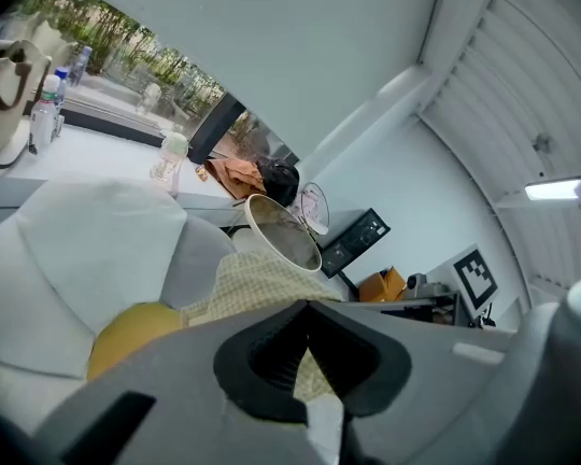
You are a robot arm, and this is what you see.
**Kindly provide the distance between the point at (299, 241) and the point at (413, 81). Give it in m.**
Best guess: 2.072 metres.

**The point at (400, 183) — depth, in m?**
That's 2.109 metres.

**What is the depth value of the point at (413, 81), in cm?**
About 101.3 centimetres.

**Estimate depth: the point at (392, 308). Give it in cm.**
About 13.5 centimetres from the camera.

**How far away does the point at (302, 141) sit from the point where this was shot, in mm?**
The point at (302, 141) sits about 1228 millimetres away.

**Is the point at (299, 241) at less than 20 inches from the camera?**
Nope

